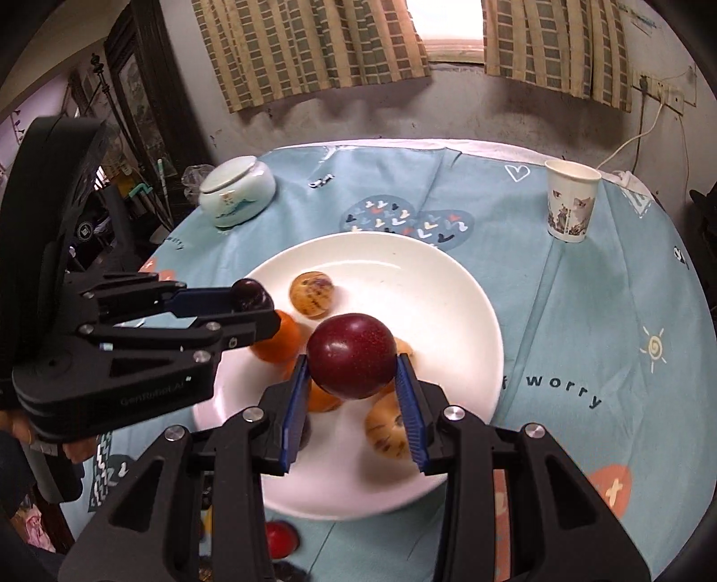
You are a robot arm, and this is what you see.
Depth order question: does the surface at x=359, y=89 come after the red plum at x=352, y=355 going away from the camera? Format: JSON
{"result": true}
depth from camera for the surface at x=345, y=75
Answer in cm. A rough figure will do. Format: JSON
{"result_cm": 64}
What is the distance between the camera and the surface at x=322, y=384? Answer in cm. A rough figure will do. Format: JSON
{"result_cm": 11}
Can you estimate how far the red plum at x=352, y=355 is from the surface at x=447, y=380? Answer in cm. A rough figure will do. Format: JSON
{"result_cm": 11}
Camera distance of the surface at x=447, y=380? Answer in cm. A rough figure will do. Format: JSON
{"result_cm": 19}
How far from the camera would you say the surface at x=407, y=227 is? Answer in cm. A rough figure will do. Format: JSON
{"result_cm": 32}
